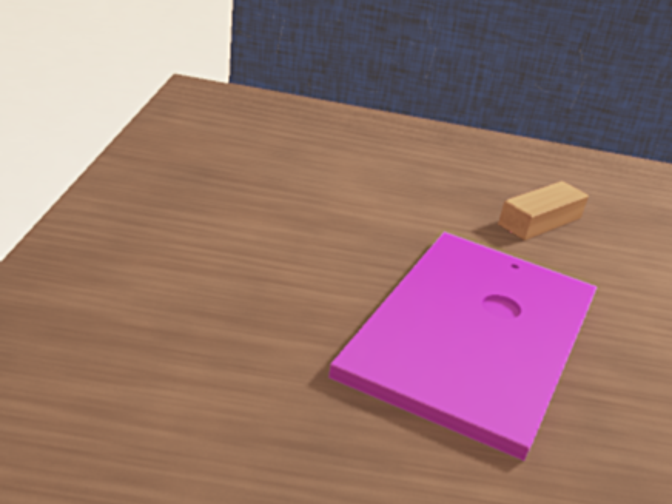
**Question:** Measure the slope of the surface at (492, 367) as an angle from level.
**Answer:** approx. 0°

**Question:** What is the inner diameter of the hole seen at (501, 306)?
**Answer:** approx. 2 centimeters

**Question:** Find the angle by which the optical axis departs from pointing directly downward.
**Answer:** approx. 58°

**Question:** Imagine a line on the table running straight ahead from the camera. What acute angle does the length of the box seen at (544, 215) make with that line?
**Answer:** approx. 46°

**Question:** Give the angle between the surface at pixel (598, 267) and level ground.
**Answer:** approx. 0°

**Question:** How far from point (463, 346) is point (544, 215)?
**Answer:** approx. 14 centimeters

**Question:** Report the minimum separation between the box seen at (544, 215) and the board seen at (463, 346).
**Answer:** approx. 4 centimeters

